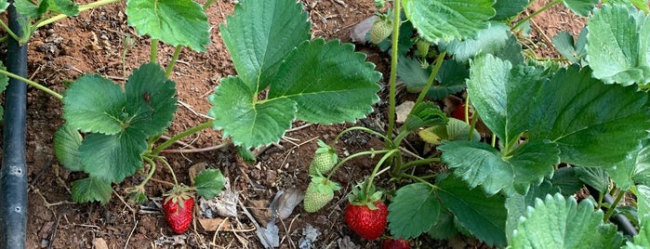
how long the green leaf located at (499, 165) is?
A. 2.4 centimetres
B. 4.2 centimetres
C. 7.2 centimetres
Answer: C
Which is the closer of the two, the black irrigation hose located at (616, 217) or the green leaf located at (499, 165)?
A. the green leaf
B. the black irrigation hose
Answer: A
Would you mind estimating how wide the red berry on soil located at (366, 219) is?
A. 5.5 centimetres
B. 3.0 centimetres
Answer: B
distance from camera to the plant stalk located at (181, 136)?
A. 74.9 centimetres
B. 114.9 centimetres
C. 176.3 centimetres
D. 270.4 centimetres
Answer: A
